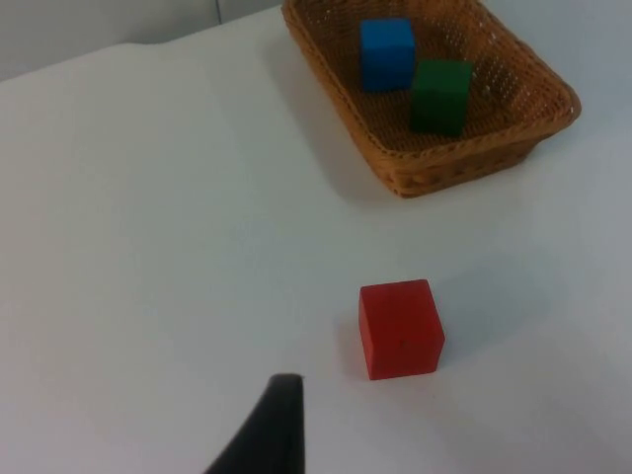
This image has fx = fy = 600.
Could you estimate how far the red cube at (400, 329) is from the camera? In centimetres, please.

40.5 cm

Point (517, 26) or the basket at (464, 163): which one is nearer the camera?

The basket at (464, 163)

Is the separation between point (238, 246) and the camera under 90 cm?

Yes

